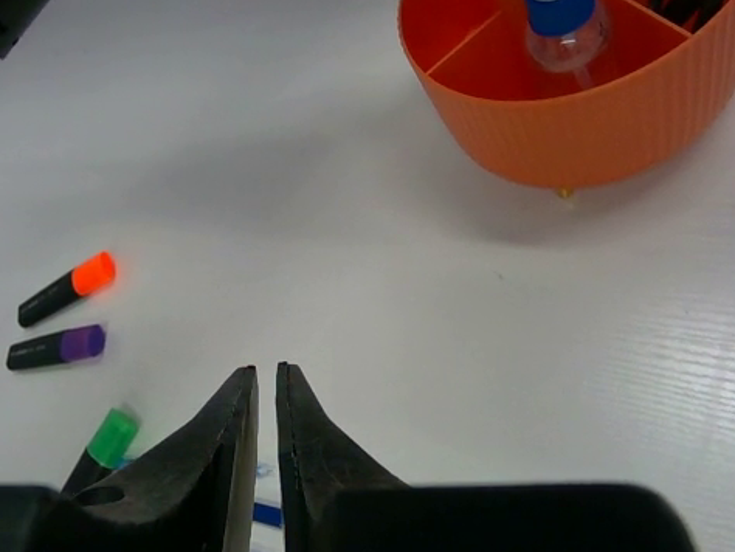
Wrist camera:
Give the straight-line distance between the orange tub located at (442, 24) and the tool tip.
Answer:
Around 0.246 m, I'd say.
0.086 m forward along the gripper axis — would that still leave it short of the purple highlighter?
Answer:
yes
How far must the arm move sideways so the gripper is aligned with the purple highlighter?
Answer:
Close to 0.149 m left.
